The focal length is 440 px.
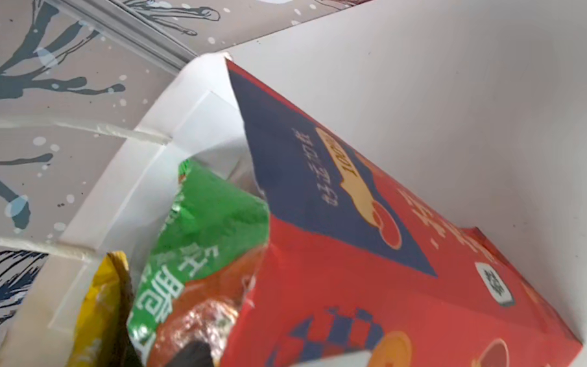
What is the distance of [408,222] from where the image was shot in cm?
20.8

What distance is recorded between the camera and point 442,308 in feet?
0.602

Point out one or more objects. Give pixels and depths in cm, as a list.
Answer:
- red gift bag [391,336]: 17.0 cm
- green packet [201,220]: 22.1 cm

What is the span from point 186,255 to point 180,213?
2.6 centimetres

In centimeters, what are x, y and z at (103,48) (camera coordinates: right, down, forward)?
(-29.8, -21.4, 79.3)

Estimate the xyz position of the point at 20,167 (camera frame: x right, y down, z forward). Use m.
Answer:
(-0.363, -0.031, 0.727)

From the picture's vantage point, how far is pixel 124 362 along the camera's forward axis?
22.2 centimetres

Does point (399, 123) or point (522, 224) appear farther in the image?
point (399, 123)

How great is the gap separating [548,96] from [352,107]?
0.234 metres

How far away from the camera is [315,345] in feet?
0.503

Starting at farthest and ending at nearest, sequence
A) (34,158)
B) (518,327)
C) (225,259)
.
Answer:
(34,158), (518,327), (225,259)

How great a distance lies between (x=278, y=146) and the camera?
0.584 ft

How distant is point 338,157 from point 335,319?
7.1 cm

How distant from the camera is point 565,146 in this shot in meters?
0.324

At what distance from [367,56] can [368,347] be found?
0.422 m

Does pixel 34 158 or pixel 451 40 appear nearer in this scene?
pixel 451 40

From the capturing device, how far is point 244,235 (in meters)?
0.208

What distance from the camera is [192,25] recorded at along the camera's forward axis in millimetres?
772
